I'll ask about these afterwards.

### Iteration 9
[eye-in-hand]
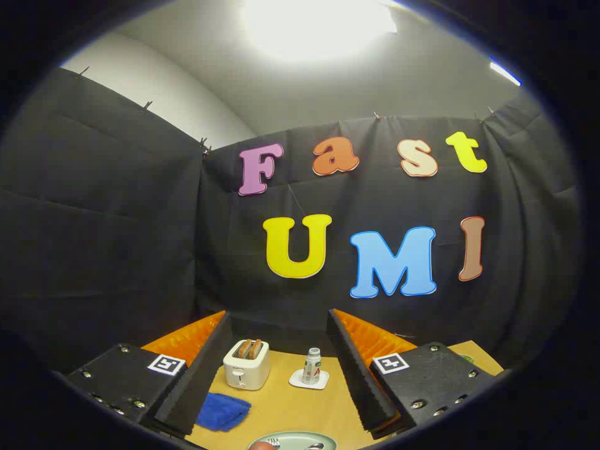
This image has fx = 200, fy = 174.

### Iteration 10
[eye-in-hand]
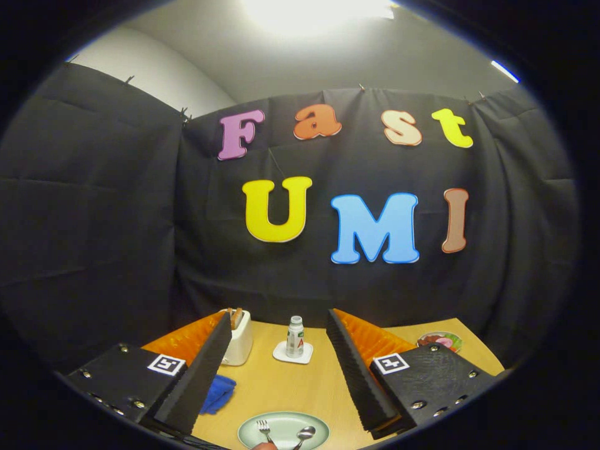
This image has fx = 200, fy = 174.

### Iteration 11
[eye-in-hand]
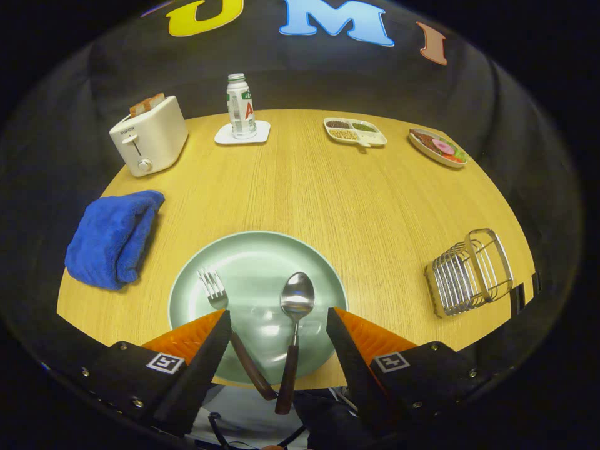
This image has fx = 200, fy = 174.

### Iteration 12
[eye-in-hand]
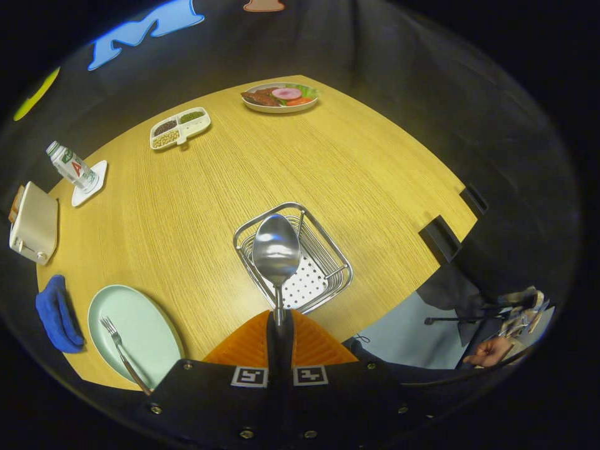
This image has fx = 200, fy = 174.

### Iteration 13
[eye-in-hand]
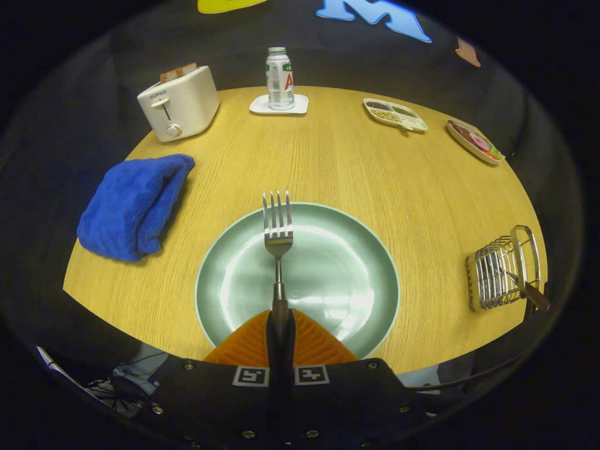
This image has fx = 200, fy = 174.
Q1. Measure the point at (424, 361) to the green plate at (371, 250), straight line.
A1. About 17 centimeters, straight-line.

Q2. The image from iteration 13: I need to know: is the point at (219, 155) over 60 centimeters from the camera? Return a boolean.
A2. False

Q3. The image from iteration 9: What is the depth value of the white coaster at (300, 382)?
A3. 49 centimeters or so.

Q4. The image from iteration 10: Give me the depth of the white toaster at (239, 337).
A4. Maybe 47 centimeters.

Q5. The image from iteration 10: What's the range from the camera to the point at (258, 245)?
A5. The camera is 83 centimeters from the point at (258, 245).

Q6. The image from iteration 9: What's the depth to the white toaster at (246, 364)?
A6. The depth is 43 centimeters.

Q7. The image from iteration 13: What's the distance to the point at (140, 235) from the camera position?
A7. About 17 centimeters from the camera.

